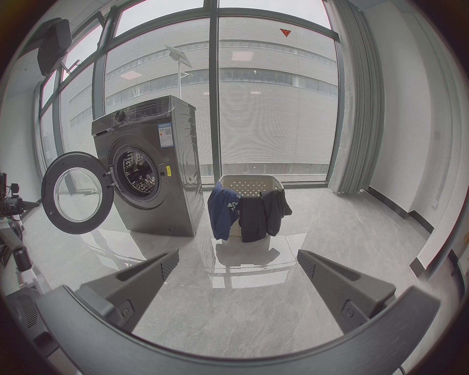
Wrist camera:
- more distant: the blue shirt at 222,210 or the laundry basket at 252,185: The laundry basket.
- width across the blue shirt at 222,210: 184mm.
